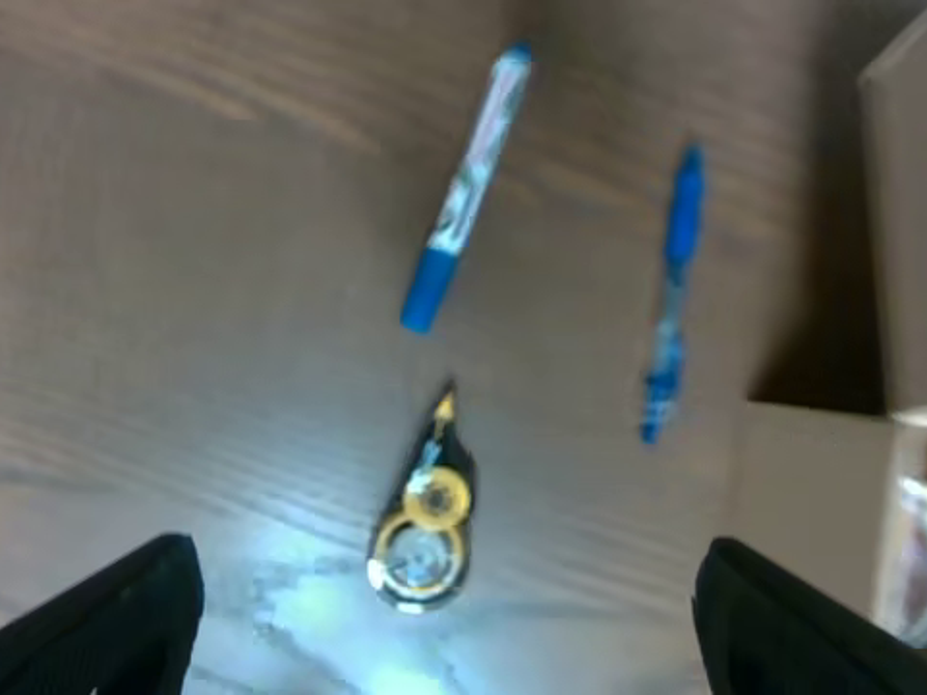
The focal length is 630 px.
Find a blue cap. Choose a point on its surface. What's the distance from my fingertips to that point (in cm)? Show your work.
Where the fingertips would meet: pixel (436, 570), depth ≈ 9.5 cm
Blue cap: pixel (431, 288), depth ≈ 28.5 cm
Ahead = object depth - fingertip depth = 28.5 - 9.5 = 19.0 cm
Right of the fingertips ≈ -0.4 cm
Down from the fingertips ≈ -6.1 cm
Distance = √(ahead² + right² + down²) = √(19.0² + (-0.4)² + (-6.1)²) = 20.0 cm
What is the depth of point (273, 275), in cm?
29.1
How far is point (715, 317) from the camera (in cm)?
30.2
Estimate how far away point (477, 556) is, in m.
0.297
